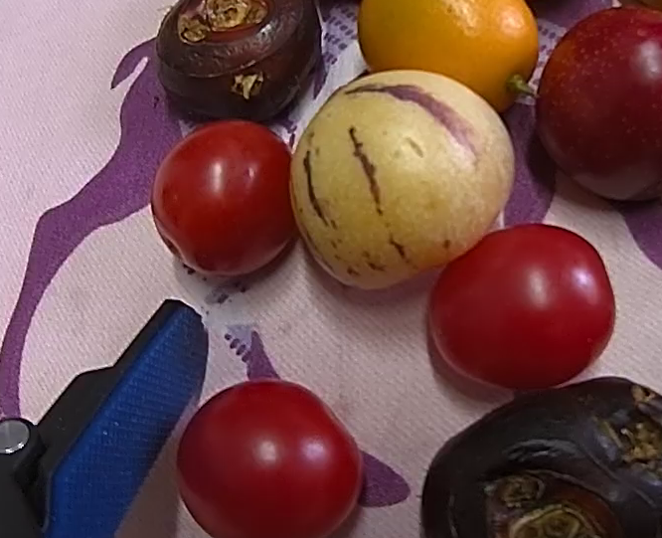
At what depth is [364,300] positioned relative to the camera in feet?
0.41

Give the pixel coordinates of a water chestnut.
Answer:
[560,510]

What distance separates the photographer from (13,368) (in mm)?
130

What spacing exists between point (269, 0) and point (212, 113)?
0.03 meters

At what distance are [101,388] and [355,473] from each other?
42 mm

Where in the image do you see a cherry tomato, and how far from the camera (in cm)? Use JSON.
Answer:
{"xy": [269, 464], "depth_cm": 9.0}

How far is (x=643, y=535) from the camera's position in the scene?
76 mm

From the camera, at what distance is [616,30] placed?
0.323 feet

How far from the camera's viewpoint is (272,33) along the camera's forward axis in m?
0.13

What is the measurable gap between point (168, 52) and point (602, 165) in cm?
10.0

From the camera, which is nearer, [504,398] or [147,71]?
[504,398]

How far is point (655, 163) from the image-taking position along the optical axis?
0.330 feet

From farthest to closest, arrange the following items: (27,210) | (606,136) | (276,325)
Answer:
(27,210) → (276,325) → (606,136)

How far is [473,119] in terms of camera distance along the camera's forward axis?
0.10 metres

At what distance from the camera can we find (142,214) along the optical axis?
0.14 m

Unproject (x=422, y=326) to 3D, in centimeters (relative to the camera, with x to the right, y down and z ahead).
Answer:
(1.8, 1.1, 11.9)

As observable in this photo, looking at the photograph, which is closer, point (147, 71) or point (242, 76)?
point (242, 76)

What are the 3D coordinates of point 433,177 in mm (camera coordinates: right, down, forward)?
(15, -14, 91)

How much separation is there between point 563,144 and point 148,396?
89mm
